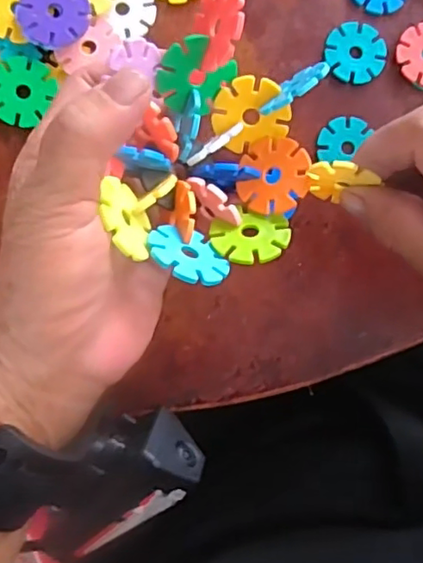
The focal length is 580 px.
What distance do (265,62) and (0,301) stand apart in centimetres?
17.8

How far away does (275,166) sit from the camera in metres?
0.235

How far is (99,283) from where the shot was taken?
198 mm

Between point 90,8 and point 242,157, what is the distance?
0.111 meters

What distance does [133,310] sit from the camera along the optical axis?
0.227 metres

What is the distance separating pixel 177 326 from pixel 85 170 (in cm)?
11.8

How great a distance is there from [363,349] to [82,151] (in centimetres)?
17.6

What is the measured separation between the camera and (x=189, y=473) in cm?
23.3

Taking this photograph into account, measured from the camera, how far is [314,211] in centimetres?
28.9

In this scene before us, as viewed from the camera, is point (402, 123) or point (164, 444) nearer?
point (402, 123)

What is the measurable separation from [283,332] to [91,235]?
128 millimetres

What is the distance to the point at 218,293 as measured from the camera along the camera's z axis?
0.286m

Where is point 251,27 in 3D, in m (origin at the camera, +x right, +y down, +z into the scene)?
(0.021, -0.128, 0.289)

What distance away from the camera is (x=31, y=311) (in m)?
0.191

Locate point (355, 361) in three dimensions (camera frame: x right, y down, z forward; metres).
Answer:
(0.073, 0.041, 0.290)

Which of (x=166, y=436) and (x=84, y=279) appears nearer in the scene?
(x=84, y=279)

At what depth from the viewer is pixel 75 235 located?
0.187 meters

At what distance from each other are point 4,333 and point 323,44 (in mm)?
208

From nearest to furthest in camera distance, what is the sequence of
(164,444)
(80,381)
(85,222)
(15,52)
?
(85,222), (80,381), (164,444), (15,52)

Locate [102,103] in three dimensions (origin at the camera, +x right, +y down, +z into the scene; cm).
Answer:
(-3.3, -5.5, 18.1)

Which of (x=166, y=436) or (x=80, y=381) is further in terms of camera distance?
(x=166, y=436)

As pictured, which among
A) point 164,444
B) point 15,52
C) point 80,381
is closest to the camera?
point 80,381

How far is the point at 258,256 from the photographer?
22.3cm
